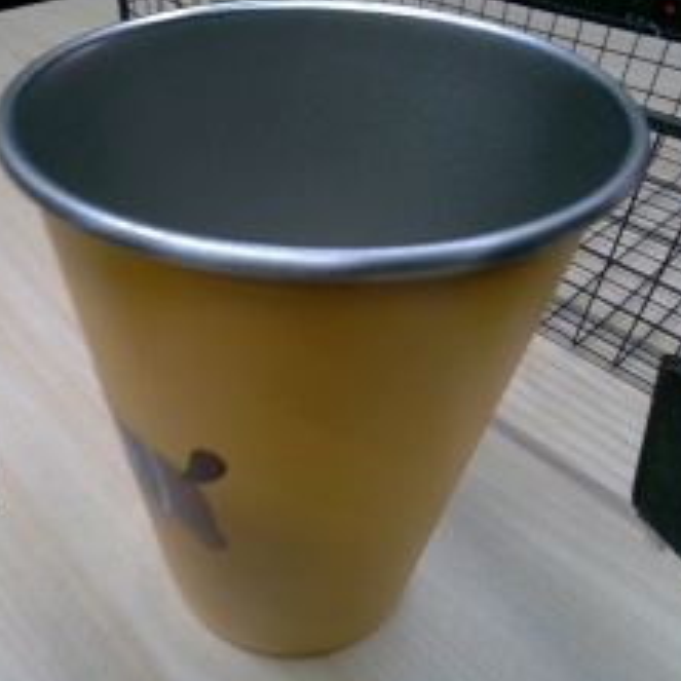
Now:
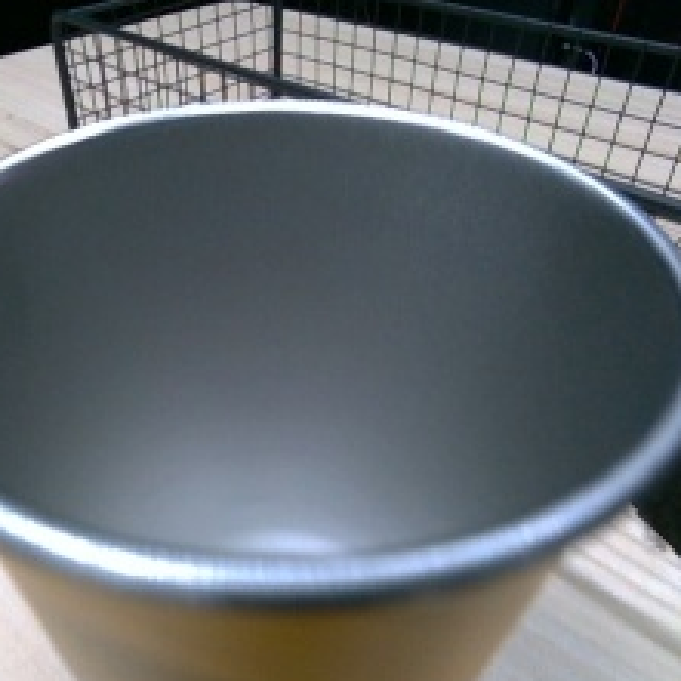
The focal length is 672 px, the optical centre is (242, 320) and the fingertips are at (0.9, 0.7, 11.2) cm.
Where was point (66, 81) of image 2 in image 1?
[125, 15]
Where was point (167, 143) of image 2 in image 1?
[228, 31]
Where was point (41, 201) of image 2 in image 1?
[124, 66]
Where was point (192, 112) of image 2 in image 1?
[250, 6]
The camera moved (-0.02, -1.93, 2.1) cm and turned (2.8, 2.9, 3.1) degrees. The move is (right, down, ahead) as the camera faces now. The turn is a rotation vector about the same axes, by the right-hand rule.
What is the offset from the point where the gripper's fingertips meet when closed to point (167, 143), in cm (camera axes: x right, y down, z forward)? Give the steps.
In image 1: (228, 31)
Lens distortion: small
Without the rotation = (228, 31) rotated by (-2.8, -2.9, -3.1) degrees = (180, 70)
Disparity in y = 70 - 143 = -73 px
Pixels from centre = 70 - 320 = -250 px
Depth = (focal length · move down - pixels from centre · move ahead) / disparity = (672 · (-1.93) - (-250) · 2.1) / (-73) = (-1296.96 - (-525)) / (-73) = -771.96 / (-73) = 10.6 cm
Right of the camera = (x - centre x) · depth / focal length = (167 - 242) · 10.6 / 672 = -1.2 cm
Down from the camera = (y - centre y) · depth / focal length = (143 - 320) · 10.6 / 672 = -2.8 cm
Offset = (right, down, depth) - fingertips = (-1.2, -2.8, 10.6) - (0.9, 0.7, 11.2) = (-2.1, -3.5, -0.6) cm
Between the fingers? no
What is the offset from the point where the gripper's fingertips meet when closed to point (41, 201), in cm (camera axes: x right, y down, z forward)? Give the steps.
In image 1: (124, 66)
Lens distortion: small
Without the rotation = (124, 66) rotated by (-2.8, -2.9, -3.1) degrees = (78, 108)
Disparity in y = 108 - 201 = -93 px
Pixels from centre = 108 - 320 = -212 px
Depth = (focal length · move down - pixels from centre · move ahead) / disparity = (672 · (-1.93) - (-212) · 2.1) / (-93) = (-1296.96 - (-445.2)) / (-93) = -851.76 / (-93) = 9.2 cm
Right of the camera = (x - centre x) · depth / focal length = (41 - 242) · 9.2 / 672 = -2.8 cm
Down from the camera = (y - centre y) · depth / focal length = (201 - 320) · 9.2 / 672 = -1.6 cm
Offset = (right, down, depth) - fingertips = (-2.8, -1.6, 9.2) - (0.9, 0.7, 11.2) = (-3.7, -2.3, -2.0) cm
Between the fingers? no
